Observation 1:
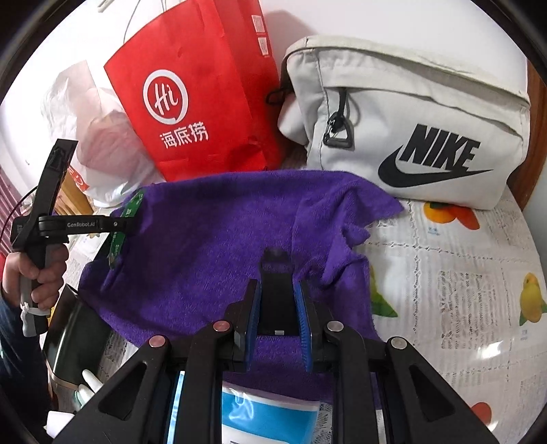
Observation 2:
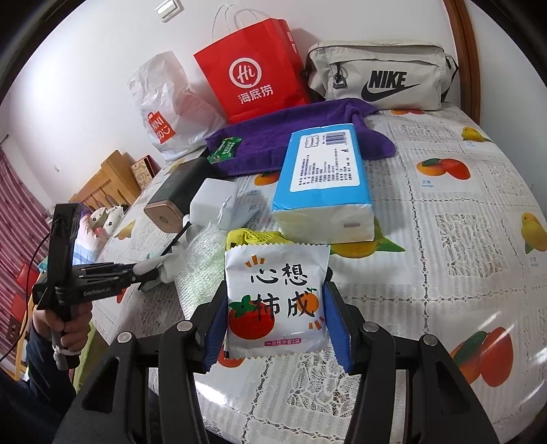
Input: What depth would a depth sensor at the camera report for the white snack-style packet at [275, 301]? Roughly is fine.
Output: It's 10 centimeters away.
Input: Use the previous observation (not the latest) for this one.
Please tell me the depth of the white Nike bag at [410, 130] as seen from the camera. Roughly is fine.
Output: 15 centimeters from the camera.
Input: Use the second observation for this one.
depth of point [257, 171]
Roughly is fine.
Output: Maybe 33 centimeters.
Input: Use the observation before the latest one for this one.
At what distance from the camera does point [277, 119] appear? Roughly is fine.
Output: Depth: 26 centimeters.
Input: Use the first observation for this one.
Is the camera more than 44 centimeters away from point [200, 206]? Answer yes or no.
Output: No
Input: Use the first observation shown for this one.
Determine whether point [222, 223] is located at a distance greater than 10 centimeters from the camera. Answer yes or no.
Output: Yes
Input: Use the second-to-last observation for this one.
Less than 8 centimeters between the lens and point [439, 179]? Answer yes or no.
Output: No
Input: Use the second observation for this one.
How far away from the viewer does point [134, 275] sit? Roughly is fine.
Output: It's about 21 centimeters away.
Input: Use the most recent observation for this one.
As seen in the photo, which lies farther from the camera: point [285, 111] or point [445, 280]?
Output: The farther one is point [285, 111].
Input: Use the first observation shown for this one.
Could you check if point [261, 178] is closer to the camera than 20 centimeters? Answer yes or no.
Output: No
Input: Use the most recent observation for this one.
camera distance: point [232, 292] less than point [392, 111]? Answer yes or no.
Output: Yes
